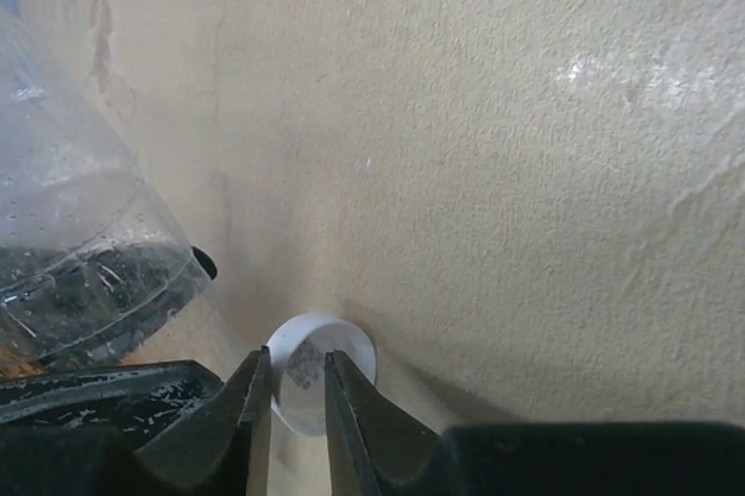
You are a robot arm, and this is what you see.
Of the bottle located at x=7, y=224 or the white cap located at x=312, y=336, which one would someone be wrong to call the one on the left in this photo?
The white cap
If you spun the picture half a turn, which of the white cap located at x=312, y=336 or the bottle located at x=7, y=224 would sit lower in the frame?
The bottle
If someone behind the camera can't find the white cap located at x=312, y=336, should I say check to the left or right of the bottle located at x=7, y=224?
Right
Rotating the picture 90 degrees counterclockwise, which would sit farther right, the white cap located at x=312, y=336 or the bottle located at x=7, y=224?
The white cap
